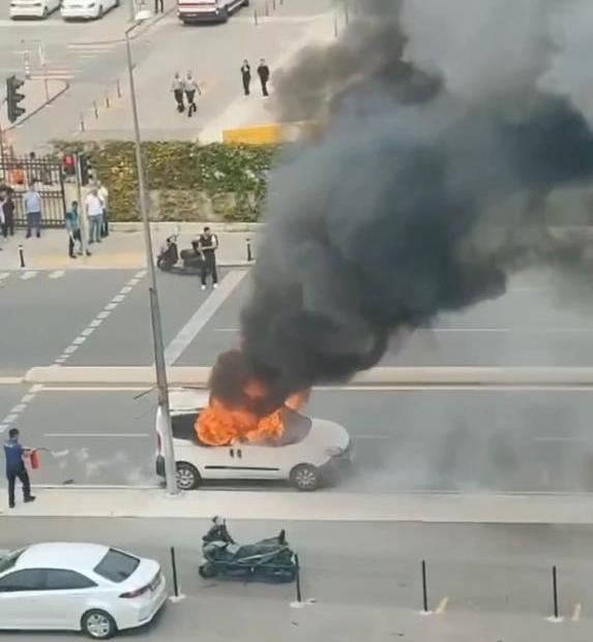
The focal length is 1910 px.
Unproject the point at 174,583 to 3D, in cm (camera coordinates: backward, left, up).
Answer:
(-2461, 158, -339)

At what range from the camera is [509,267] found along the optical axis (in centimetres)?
2695

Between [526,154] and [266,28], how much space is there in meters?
32.5

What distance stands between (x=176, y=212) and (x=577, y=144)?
17.3 m

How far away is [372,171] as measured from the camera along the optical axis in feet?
85.3

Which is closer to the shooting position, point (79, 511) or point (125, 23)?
point (79, 511)

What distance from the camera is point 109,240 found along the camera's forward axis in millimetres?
41750

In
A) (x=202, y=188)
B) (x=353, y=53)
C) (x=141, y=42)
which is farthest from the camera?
(x=141, y=42)

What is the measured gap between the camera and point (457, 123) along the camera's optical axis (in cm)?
2581

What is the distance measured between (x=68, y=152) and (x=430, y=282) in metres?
18.6

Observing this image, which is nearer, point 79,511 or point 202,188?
point 79,511

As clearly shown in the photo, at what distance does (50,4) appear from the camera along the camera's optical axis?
61.0m

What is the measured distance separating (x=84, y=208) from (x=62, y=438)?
38.8ft

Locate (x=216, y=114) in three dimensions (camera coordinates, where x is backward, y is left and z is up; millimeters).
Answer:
(-48781, 2038, 5293)

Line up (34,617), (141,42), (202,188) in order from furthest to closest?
(141,42)
(202,188)
(34,617)

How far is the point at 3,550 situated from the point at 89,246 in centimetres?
1574

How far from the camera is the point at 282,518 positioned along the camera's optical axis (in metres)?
26.8

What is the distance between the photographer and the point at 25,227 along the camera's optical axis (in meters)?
42.8

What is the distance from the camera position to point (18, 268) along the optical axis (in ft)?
132

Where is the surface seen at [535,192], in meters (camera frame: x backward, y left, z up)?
(-26.36, -3.30, 1.77)

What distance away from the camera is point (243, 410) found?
27.5 metres

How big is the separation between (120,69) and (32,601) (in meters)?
32.7

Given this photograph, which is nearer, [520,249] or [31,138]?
[520,249]
